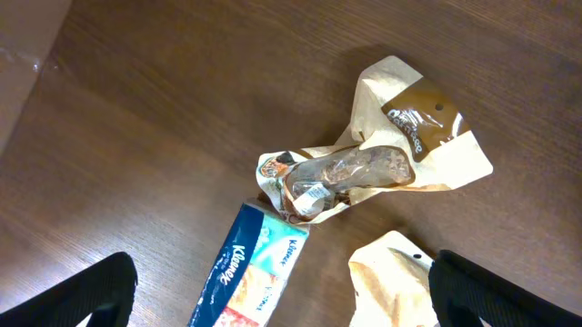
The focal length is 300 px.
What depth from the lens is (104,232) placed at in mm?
373

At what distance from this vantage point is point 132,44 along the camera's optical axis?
1.211 feet

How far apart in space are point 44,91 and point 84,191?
0.143m

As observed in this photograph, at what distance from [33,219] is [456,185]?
51.5cm

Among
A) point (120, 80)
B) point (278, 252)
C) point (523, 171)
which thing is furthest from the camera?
point (120, 80)

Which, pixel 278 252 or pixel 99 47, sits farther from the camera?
pixel 99 47

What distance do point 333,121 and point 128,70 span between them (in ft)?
0.866

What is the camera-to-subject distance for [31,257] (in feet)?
1.260

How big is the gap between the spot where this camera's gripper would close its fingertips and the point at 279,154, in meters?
0.191

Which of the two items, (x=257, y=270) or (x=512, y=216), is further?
(x=512, y=216)

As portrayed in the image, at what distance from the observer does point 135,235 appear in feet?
1.207

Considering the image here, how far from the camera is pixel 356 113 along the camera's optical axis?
299 millimetres

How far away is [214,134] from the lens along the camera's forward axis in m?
0.357

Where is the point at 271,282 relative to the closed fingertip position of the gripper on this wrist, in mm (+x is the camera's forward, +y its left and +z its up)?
(198, 19, -84)

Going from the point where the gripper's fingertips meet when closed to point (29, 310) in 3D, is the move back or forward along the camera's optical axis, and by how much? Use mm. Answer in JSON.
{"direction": "back", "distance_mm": 35}

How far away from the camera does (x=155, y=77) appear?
365 millimetres

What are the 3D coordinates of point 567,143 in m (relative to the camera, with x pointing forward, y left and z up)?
(0.311, -0.295, 0.023)

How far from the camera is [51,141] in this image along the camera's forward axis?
38.1 cm

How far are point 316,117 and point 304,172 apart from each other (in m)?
0.078

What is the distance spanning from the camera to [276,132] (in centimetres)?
34.8

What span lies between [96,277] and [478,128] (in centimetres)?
36.2

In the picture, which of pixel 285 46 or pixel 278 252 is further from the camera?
pixel 285 46

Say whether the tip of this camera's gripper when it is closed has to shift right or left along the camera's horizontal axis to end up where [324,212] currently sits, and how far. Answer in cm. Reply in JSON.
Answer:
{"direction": "right", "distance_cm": 3.3}

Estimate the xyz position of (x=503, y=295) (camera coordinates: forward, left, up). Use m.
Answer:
(0.065, -0.047, -0.029)

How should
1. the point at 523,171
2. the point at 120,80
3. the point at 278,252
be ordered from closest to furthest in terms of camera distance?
the point at 278,252
the point at 523,171
the point at 120,80

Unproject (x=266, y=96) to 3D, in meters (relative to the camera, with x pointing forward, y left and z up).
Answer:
(0.350, 0.029, 0.080)

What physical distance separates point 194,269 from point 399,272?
0.237 meters
